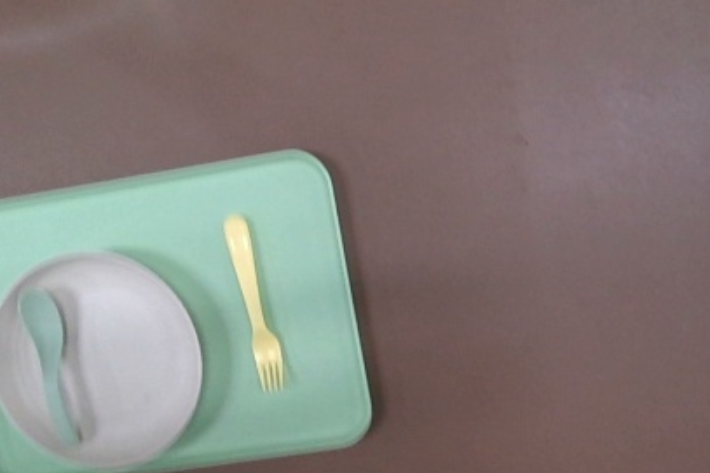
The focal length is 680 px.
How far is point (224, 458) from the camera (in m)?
0.625
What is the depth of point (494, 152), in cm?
57.7
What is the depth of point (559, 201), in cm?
57.9
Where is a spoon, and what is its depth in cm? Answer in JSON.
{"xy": [39, 311], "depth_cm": 60.6}
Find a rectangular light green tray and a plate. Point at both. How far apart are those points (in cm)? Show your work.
Rectangular light green tray: at (163, 217), depth ~ 59.8 cm
Plate: at (131, 346), depth ~ 61.3 cm
Gap in the image plane ~ 12.1 cm
Depth gap = 61.3 - 59.8 = 1.5 cm
Distance = sqrt(gap in the image plane**2 + depth gap**2) = sqrt(12.1**2 + 1.5**2) = 12.2 cm
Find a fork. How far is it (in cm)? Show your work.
Pixel: (236, 233)
Edges: (234, 215), (276, 389)
Size in the image = sqrt((276 - 234)**2 + (389 - 215)**2) = 179 px
Real size ~ 16.1 cm
Depth = focal length * real size / size in the image = 680 * 16.1 / 179 = 61.2 cm
